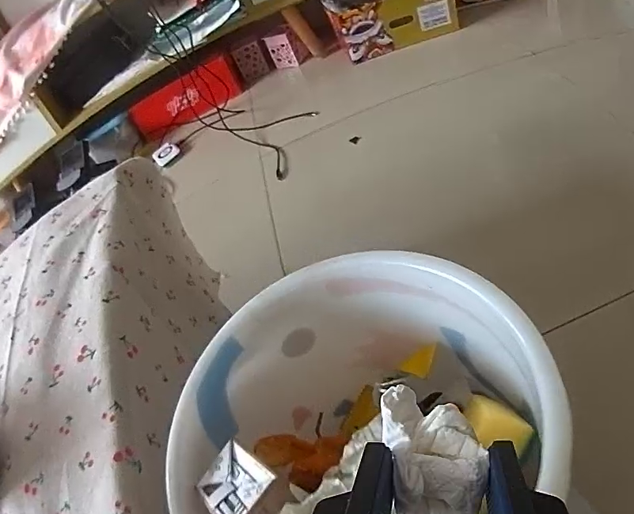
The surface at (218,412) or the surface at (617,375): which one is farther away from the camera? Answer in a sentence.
Of the surface at (218,412) and the surface at (617,375), the one farther from the camera is the surface at (617,375).
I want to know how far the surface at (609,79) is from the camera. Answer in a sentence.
The z-distance from the camera to the surface at (609,79) is 75.0 cm.
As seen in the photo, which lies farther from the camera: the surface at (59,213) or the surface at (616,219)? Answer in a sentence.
Looking at the surface at (59,213) and the surface at (616,219), the one further back is the surface at (616,219).
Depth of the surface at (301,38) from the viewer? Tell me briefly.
The surface at (301,38) is at a depth of 111.9 cm.
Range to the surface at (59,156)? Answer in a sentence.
From the lens, the surface at (59,156) is about 113.9 cm away.
